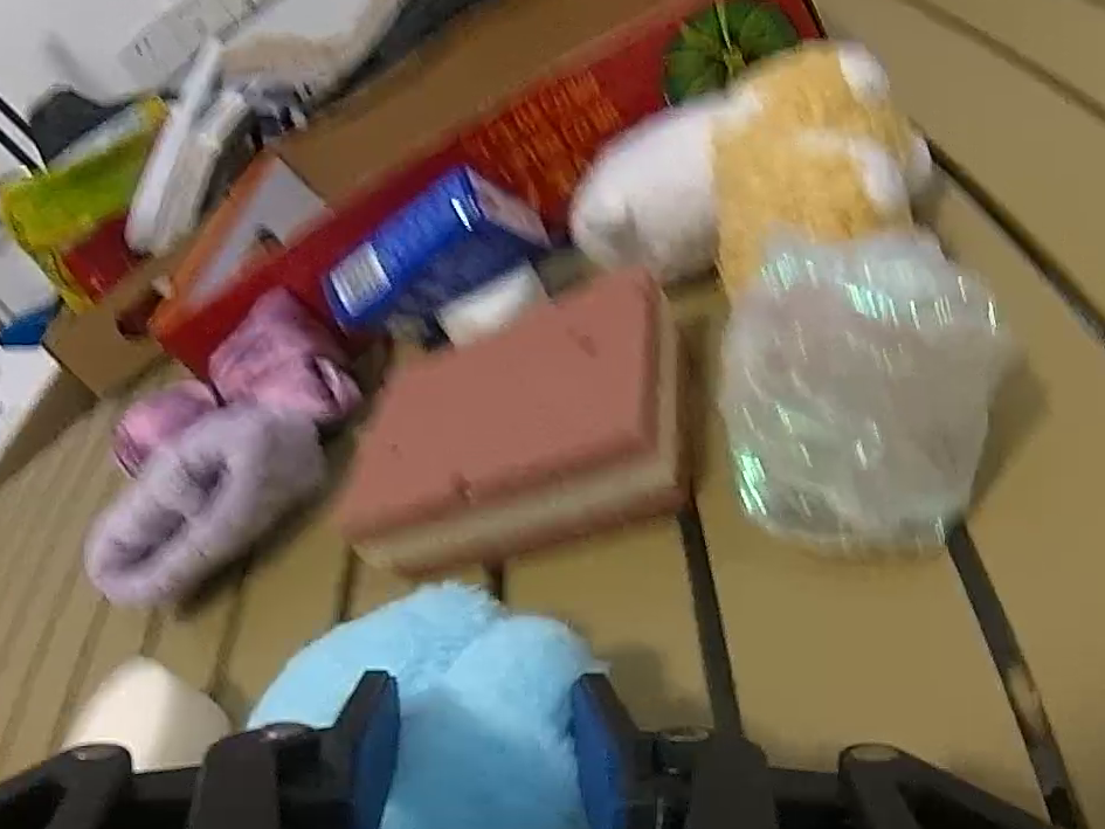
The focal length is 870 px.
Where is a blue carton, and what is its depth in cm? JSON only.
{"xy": [464, 229], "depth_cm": 30.1}
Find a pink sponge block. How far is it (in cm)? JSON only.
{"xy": [516, 441], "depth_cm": 22.9}
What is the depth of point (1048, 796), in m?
0.123
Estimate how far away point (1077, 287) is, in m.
0.183
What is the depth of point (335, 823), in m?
0.094
